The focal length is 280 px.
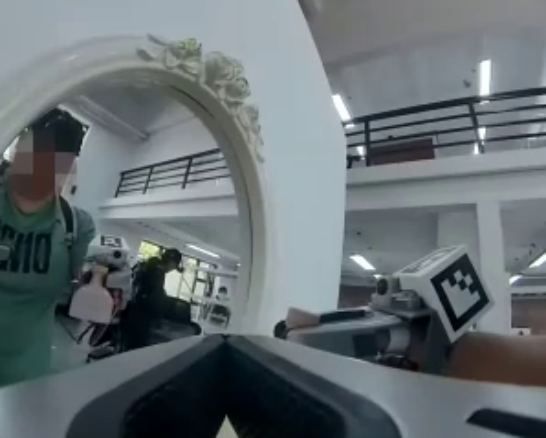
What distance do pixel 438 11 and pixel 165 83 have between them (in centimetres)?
539.0

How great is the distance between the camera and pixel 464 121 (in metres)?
3.013

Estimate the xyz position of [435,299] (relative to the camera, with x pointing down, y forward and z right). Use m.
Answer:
(0.069, 0.221, 0.139)

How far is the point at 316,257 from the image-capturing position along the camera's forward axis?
0.802 metres

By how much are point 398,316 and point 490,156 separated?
10.396 ft

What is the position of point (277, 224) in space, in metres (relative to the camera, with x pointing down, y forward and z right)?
(0.011, 0.557, 0.010)

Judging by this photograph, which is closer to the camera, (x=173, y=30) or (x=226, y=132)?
(x=173, y=30)

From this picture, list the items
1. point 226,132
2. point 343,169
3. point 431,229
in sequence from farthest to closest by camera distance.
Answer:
point 431,229 > point 343,169 > point 226,132

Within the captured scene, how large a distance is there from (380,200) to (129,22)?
3.055 meters

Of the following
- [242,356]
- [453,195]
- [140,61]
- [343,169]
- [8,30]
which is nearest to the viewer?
[242,356]

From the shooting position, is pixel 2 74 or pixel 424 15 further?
pixel 424 15

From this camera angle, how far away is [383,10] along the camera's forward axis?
3910 mm

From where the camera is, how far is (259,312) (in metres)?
0.501

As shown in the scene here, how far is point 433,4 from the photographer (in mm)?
3574

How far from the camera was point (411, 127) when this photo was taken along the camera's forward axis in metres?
3.345

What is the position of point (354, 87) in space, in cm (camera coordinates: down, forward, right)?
(-246.4, 487.6, 159.3)

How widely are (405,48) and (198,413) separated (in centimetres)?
536.9

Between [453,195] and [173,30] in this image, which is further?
[453,195]

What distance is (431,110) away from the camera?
3244mm

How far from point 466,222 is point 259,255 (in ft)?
11.241

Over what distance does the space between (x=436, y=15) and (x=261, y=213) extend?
528.0 centimetres

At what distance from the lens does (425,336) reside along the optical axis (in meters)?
0.226

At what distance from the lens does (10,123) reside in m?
0.163
